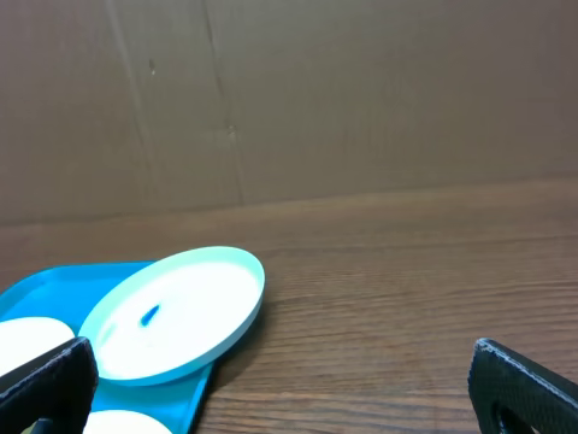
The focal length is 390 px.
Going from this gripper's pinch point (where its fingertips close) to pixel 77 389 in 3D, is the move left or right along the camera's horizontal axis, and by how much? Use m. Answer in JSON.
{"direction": "left", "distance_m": 0.045}

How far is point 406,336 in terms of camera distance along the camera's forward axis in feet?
1.116

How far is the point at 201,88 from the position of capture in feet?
1.888

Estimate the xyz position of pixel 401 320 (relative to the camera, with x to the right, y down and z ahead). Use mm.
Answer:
(103, 95, 361)

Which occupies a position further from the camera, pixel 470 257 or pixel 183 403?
pixel 470 257

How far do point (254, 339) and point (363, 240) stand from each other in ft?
0.668

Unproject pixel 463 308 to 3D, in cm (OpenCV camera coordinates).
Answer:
(16.1, 8.4, 36.3)

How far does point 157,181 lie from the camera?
65.1 cm

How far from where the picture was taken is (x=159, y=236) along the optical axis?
589mm

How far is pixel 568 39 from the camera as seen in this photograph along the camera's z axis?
19.43 inches

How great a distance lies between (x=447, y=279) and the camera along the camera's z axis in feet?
1.329

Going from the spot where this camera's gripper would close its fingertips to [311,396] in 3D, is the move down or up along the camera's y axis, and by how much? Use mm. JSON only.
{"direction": "down", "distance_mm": 103}

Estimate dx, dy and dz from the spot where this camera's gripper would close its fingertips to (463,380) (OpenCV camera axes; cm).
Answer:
(13.3, 8.8, 19.9)

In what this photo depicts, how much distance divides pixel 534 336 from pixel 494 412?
0.288 metres

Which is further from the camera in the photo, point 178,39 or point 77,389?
point 178,39

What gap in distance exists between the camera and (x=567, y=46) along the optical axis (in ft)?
1.631

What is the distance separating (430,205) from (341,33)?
267 millimetres

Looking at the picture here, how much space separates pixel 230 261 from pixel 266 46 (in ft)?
1.002

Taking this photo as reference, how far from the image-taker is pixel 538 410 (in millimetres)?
71

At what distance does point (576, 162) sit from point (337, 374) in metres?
0.487

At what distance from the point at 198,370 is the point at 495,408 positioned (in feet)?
0.944

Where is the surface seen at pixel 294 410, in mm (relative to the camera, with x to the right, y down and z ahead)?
(4, 144, 291)

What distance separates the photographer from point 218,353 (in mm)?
319

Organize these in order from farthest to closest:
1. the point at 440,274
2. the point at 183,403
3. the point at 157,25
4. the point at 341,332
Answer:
the point at 157,25 > the point at 440,274 > the point at 341,332 > the point at 183,403

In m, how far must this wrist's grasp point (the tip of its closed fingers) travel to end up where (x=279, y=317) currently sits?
0.300

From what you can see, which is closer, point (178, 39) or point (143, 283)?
point (143, 283)

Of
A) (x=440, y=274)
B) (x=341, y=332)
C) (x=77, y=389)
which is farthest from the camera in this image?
(x=440, y=274)
